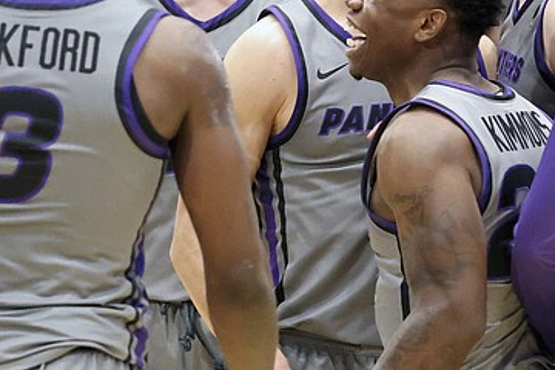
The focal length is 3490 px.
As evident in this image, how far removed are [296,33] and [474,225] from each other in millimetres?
1824

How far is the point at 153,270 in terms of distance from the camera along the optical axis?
975cm

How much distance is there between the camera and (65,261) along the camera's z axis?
6714 millimetres

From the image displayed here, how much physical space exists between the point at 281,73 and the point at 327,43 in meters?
0.17

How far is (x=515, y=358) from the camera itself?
7.65 m

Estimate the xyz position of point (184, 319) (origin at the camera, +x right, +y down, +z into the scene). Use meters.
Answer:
(-0.26, 0.37, 9.64)

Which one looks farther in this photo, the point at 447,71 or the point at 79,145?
the point at 447,71

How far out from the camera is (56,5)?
6664mm

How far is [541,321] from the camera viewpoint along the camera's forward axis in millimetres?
7610

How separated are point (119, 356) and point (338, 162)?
7.35ft

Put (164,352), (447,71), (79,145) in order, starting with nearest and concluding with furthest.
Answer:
1. (79,145)
2. (447,71)
3. (164,352)

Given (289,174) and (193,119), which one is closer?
(193,119)

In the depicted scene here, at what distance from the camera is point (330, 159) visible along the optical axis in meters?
8.97

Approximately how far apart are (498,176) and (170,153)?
888 millimetres

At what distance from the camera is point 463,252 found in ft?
23.6

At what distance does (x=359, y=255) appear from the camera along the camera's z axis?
9003 mm

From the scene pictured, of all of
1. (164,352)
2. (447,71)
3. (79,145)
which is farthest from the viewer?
(164,352)

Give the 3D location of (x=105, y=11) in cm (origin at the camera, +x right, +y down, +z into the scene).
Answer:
(-33, -33, 664)

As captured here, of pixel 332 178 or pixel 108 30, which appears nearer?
pixel 108 30

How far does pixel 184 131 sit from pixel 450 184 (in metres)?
0.74

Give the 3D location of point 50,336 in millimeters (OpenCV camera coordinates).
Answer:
(-434, 290, 6661)

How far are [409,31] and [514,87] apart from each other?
31.8 inches

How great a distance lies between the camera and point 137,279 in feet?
23.2
